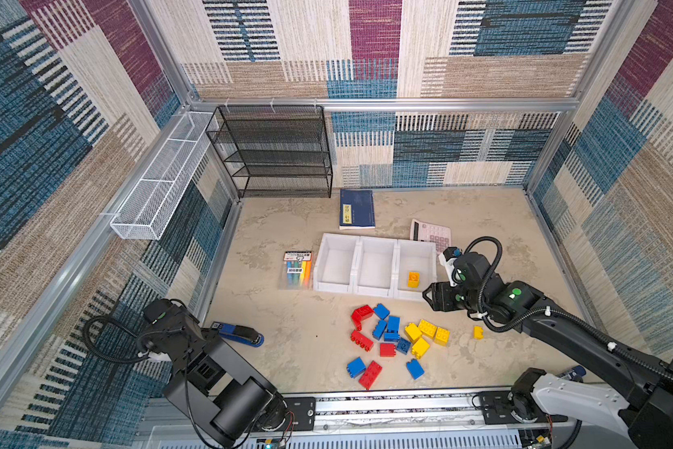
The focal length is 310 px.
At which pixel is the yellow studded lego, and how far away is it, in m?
(426, 327), 0.865 m
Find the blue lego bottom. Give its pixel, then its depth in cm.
(415, 369), 81.3 cm
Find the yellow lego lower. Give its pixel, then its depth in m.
(420, 348), 0.829 m
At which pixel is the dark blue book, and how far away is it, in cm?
(357, 206), 116.7 cm
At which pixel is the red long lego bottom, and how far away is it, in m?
(367, 379), 0.784 m
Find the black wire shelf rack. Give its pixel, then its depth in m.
(268, 151), 1.113 m
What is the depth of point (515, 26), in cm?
80.9
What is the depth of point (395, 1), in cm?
75.4
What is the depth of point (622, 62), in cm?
79.8
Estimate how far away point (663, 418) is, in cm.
39.1
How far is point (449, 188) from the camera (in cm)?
125.5
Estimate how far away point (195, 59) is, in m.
0.856
